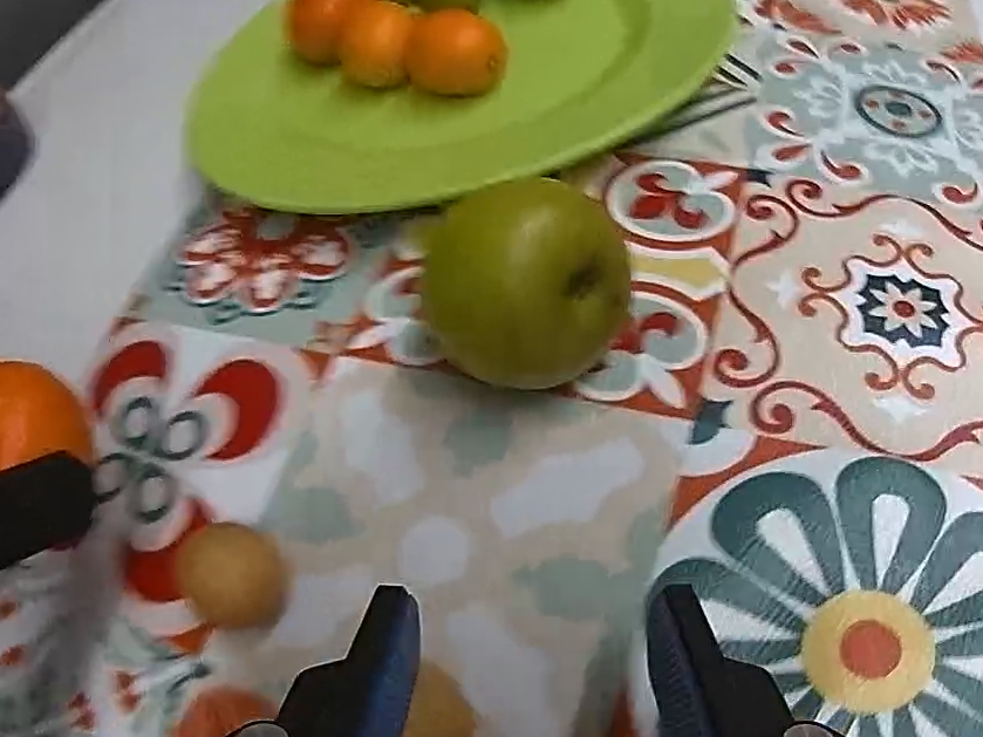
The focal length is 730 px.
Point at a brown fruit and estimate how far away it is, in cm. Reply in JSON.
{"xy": [232, 574], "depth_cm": 14.5}
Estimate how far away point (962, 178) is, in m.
0.193
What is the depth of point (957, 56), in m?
0.225
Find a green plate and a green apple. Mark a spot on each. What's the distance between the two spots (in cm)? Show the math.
Green plate: at (603, 55), depth ≈ 24.0 cm
Green apple: at (525, 278), depth ≈ 14.6 cm
Gap in the image plane ≈ 10.6 cm
Depth gap = 24.0 - 14.6 = 9.4 cm
Distance = sqrt(gap in the image plane^2 + depth gap^2) = sqrt(10.6^2 + 9.4^2) = 14.2 cm
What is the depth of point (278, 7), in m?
0.288
